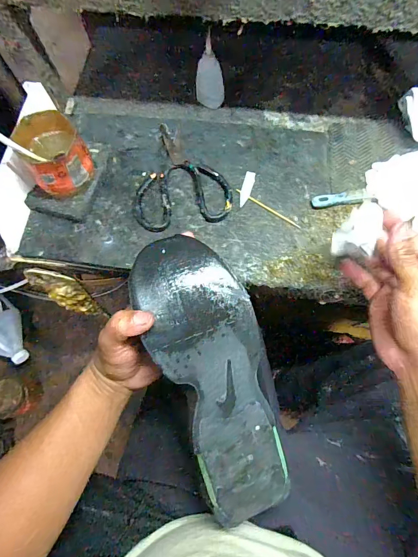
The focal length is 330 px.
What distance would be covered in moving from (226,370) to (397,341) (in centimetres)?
15.9

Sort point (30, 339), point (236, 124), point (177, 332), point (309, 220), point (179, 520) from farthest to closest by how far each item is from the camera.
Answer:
point (30, 339) > point (236, 124) > point (309, 220) > point (179, 520) > point (177, 332)

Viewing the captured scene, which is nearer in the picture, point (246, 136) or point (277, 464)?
point (277, 464)

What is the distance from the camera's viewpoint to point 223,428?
0.30 m

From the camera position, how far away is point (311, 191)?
46.4cm

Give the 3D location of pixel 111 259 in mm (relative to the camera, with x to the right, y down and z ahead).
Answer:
(-130, -26, 437)

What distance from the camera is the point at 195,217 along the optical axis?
45.1 centimetres

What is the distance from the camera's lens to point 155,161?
0.48 metres

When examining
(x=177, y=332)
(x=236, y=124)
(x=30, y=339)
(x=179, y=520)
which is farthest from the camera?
(x=30, y=339)

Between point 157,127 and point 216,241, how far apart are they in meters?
0.21

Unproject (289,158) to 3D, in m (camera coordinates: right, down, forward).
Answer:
(0.119, -0.176, 0.482)

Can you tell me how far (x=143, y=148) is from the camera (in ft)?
1.62

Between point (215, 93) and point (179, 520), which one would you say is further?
point (215, 93)

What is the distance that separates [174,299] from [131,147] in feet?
0.99

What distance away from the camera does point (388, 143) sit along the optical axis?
46.8cm

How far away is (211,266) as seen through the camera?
311 millimetres

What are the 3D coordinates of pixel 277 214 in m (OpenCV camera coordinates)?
(0.095, -0.088, 0.452)

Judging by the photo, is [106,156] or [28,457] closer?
[28,457]

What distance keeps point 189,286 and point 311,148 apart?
31.9 cm

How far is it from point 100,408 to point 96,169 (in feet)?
1.05

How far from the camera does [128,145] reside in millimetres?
492

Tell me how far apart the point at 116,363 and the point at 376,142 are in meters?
0.46

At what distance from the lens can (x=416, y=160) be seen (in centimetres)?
44.6
